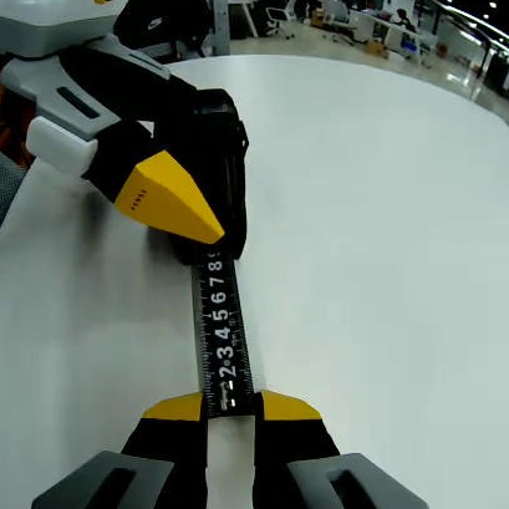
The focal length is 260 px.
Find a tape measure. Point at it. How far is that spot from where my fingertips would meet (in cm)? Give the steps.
Where the fingertips would meet: pixel (241, 382), depth ≈ 12.5 cm
Tape measure: pixel (228, 392), depth ≈ 10.7 cm
Ahead = object depth − fingertip depth = 10.7 − 12.5 = -1.8 cm
Right of the fingertips ≈ -0.7 cm
Down from the fingertips ≈ -0.4 cm
Straight-line distance = √(ahead² + right² + down²) = √((-1.8)² + (-0.7)² + (-0.4)²) = 2.0 cm
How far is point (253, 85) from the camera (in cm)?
29.7
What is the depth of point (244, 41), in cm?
242.2
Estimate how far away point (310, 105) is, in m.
0.265
